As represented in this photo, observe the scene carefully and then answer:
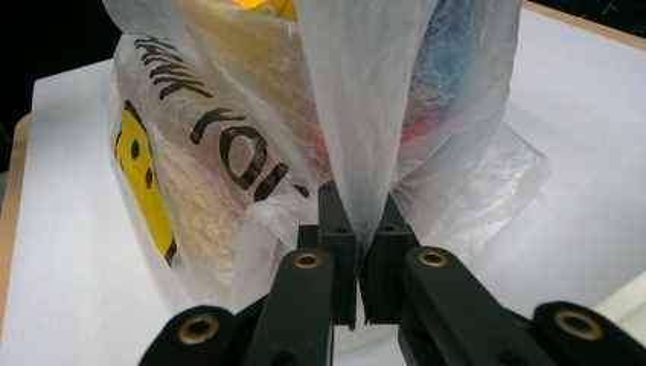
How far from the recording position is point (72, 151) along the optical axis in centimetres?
27.6

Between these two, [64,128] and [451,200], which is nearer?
[451,200]

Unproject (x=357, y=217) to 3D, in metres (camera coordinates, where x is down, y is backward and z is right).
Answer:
(0.009, -0.091, 0.010)

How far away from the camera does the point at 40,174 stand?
26.1cm

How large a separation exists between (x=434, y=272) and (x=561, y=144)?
0.22 m

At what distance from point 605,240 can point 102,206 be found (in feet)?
1.04

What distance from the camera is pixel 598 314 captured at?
2.26 inches

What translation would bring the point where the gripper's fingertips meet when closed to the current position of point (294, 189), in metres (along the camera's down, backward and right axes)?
(-0.006, -0.025, -0.020)

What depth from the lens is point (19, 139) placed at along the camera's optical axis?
29.9 centimetres

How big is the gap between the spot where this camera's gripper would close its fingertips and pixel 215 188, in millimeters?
79

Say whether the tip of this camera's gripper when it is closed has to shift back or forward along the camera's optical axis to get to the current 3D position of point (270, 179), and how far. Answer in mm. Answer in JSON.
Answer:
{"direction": "forward", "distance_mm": 33}

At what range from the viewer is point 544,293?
16.6 centimetres

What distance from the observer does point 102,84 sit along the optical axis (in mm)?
343

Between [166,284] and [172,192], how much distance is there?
2.32 inches

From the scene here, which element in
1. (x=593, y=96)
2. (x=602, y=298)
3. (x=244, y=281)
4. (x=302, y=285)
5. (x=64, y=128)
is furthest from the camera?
(x=64, y=128)

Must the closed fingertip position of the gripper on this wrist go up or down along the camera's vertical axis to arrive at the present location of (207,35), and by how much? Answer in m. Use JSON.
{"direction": "up", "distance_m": 0.090}

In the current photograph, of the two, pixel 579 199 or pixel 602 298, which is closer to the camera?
pixel 602 298

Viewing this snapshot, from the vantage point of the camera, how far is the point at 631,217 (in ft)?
0.62

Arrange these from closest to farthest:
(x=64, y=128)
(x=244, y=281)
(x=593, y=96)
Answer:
(x=244, y=281)
(x=593, y=96)
(x=64, y=128)

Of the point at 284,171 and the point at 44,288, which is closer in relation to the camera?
the point at 284,171

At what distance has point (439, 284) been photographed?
64 mm

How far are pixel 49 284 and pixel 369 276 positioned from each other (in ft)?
0.70

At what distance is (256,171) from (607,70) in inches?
12.20

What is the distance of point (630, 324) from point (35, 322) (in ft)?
0.98

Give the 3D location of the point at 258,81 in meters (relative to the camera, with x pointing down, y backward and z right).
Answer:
(-0.052, -0.168, -0.032)

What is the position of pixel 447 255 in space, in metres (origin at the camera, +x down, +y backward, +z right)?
(0.016, -0.073, 0.028)

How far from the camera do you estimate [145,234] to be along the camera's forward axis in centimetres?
21.3
